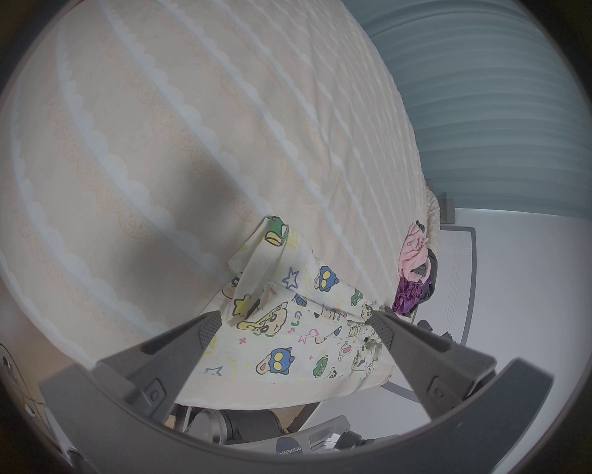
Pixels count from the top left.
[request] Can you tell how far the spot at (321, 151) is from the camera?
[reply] approximately 21.7cm
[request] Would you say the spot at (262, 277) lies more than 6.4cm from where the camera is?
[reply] yes
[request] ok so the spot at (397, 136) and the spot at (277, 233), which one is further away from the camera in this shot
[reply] the spot at (397, 136)
